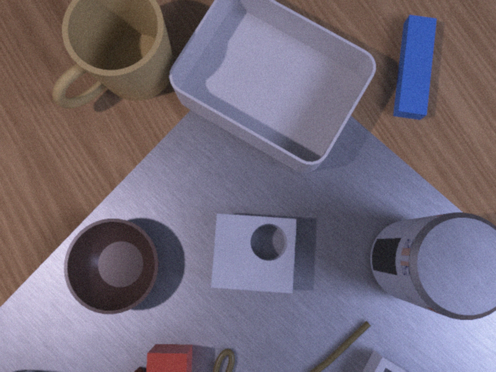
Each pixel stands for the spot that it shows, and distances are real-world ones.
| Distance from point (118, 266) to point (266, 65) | 24.0cm |
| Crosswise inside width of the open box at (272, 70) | 11.2cm |
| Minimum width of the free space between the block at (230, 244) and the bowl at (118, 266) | 4.6cm |
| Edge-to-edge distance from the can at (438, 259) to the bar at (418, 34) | 9.9cm |
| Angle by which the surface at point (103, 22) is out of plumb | 4 deg |
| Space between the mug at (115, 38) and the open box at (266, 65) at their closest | 0.8cm |
